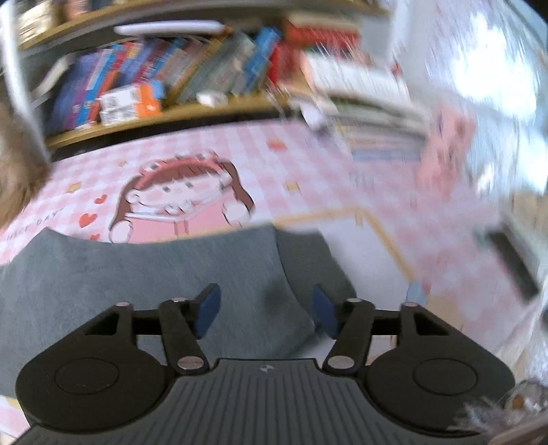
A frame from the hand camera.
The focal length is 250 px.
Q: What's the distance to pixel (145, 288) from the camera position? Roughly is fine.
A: Around 220 millimetres.
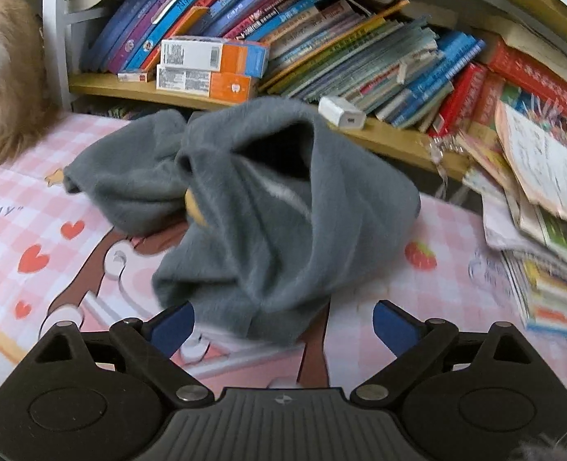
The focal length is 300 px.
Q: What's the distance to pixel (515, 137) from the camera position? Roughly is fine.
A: Around 273 millimetres.
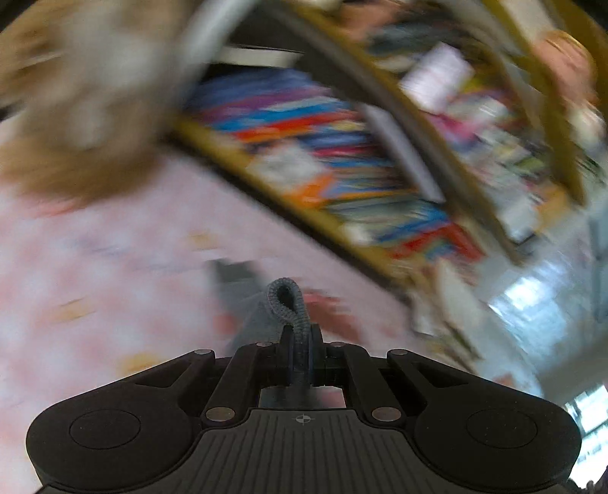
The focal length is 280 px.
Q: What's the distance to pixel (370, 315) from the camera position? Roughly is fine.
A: Around 536 millimetres.
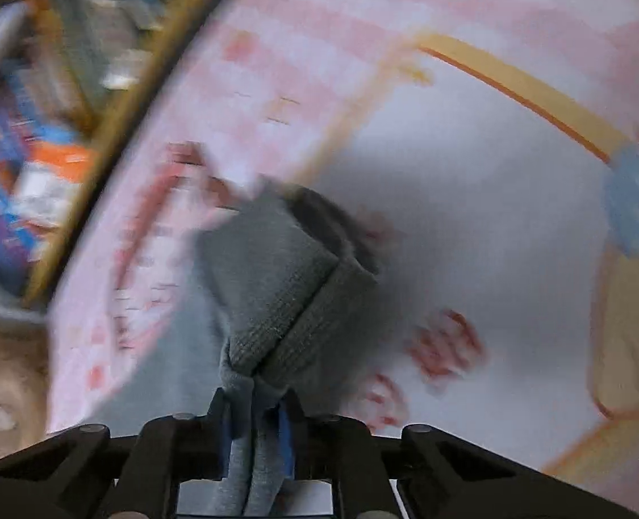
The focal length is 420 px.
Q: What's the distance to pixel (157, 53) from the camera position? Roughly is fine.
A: Around 461 millimetres.
